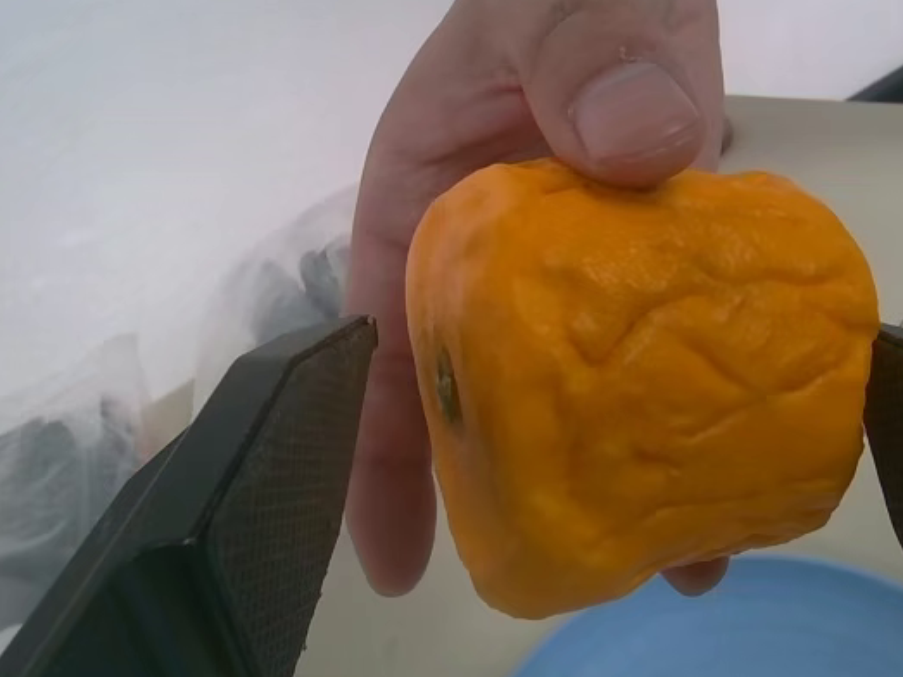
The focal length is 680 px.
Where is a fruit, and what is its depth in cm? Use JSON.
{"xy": [641, 398], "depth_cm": 7.5}
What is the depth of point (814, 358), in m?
0.082
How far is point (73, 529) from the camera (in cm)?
31.4
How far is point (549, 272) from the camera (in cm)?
8.0
